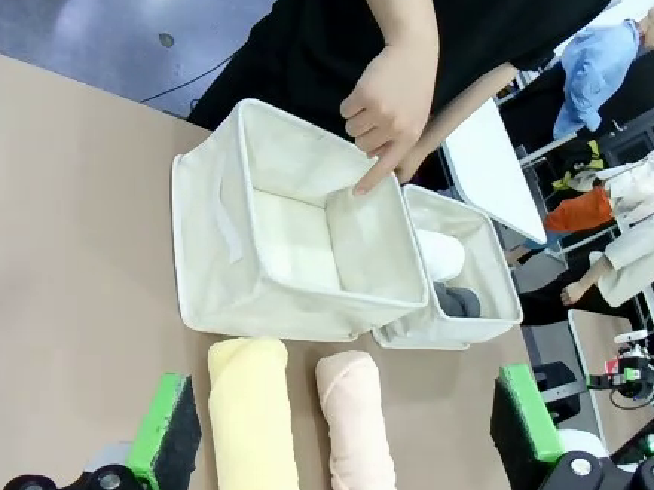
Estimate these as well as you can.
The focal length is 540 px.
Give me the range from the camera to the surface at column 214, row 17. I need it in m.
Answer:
2.232 m.
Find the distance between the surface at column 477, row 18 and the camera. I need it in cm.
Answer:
63.9 cm.
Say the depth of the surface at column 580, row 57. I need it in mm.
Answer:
2152 mm.
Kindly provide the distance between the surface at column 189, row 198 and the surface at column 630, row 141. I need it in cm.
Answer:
489.1 cm.
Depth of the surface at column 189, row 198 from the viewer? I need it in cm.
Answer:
58.9 cm.
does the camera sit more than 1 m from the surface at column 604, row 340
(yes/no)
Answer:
Yes.
